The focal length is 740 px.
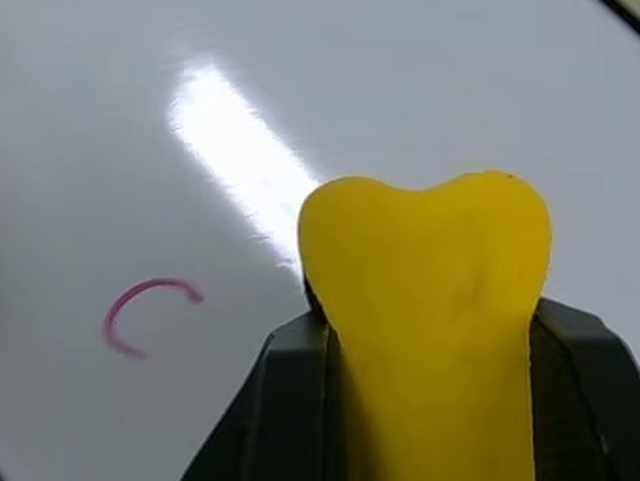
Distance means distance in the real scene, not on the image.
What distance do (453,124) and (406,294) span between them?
11.2 centimetres

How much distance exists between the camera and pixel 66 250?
0.190 m

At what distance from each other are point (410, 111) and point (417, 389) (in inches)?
4.73

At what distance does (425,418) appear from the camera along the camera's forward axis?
0.284 ft

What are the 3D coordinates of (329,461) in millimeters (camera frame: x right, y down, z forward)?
(1, 20, 68)

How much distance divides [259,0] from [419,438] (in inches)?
6.09

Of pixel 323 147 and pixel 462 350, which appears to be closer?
pixel 462 350

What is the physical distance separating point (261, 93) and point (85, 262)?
0.063 meters

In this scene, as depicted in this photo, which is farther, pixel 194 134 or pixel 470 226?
pixel 194 134

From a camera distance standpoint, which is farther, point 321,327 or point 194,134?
point 194,134

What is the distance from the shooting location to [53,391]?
180 millimetres

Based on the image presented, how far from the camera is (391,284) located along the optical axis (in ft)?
0.297

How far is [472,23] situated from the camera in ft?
0.663

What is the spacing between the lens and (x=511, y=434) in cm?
8.7

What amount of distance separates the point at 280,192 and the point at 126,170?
0.041 metres

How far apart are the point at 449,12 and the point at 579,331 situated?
5.54 inches

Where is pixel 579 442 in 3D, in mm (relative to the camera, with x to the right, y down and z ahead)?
(25, 20, 70)

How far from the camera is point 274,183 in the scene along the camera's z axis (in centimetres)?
19.2

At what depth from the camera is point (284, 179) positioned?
0.631ft

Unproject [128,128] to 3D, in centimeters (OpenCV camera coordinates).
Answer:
(-5.0, -2.9, 20.0)

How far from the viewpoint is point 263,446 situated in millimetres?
68
